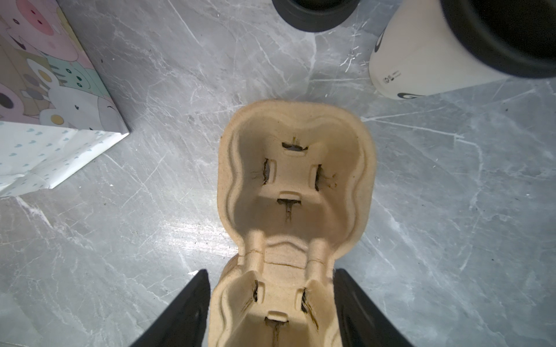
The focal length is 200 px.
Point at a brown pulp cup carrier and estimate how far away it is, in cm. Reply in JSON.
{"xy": [294, 180], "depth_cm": 17.3}
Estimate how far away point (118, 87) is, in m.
0.202
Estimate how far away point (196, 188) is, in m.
0.207
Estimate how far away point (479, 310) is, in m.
0.202
